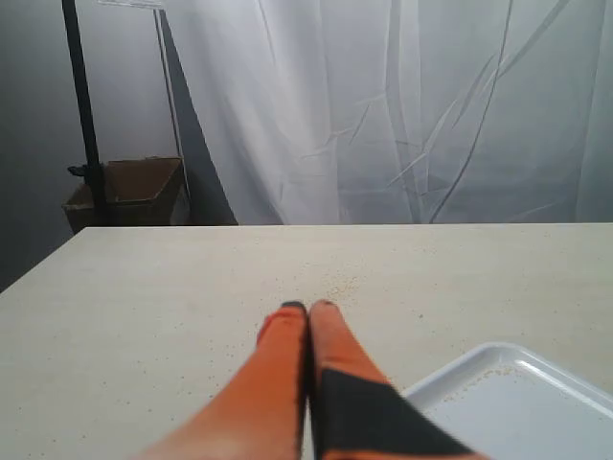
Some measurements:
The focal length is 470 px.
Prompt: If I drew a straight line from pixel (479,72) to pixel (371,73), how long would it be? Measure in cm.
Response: 18.1

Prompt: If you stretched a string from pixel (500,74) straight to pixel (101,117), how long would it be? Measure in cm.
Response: 88.9

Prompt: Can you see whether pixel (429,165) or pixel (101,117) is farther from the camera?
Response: pixel (101,117)

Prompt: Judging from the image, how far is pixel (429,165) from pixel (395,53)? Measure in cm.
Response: 20.9

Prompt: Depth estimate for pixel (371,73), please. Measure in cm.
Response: 82.9

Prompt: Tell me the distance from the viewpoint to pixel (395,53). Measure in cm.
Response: 81.3

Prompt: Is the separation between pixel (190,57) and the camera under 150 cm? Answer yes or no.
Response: Yes

